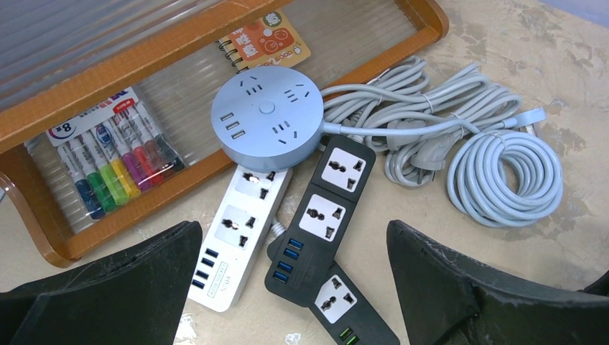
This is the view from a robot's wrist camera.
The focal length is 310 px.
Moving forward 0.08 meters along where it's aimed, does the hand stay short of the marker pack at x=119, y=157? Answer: yep
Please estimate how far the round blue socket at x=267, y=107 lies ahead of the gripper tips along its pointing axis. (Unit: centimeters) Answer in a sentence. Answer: The gripper's remaining advance to be level with the round blue socket at x=267, y=107 is 16.5 centimeters.
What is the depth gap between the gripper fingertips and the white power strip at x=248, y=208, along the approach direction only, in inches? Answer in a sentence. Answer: The forward distance from the fingertips along the tool axis to the white power strip at x=248, y=208 is 3.9 inches.
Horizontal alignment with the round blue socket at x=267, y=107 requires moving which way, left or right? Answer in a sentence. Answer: From the hand's current position, the round blue socket at x=267, y=107 is to the left.
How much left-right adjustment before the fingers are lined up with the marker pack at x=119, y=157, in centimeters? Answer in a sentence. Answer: The horizontal offset in the image from the tool tip to the marker pack at x=119, y=157 is 18.2 centimeters left.
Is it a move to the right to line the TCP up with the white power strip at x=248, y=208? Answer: nope
